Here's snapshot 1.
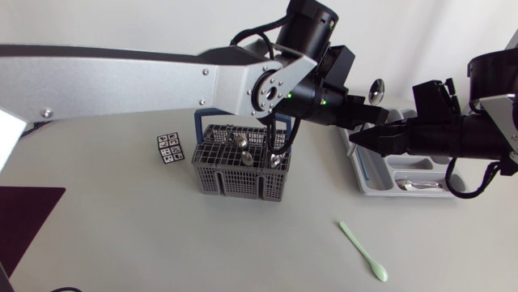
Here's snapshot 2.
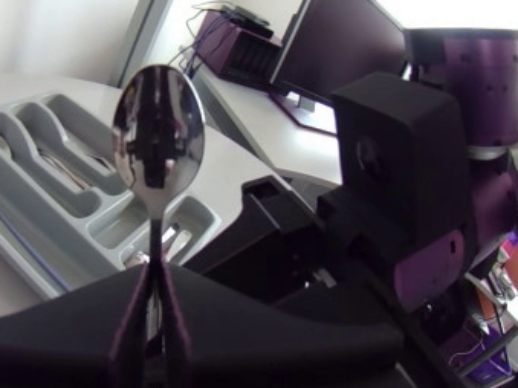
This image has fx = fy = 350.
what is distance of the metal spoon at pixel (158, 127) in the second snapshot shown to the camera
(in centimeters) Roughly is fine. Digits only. 10
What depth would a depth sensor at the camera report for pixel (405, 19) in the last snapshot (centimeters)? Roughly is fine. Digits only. 184
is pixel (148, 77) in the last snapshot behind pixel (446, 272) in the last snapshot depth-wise no
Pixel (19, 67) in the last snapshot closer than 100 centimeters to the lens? yes
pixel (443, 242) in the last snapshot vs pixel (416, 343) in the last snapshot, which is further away pixel (443, 242) in the last snapshot
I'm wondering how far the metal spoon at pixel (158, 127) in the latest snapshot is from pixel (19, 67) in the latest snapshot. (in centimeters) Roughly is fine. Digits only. 83
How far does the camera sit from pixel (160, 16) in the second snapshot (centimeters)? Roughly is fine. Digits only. 68
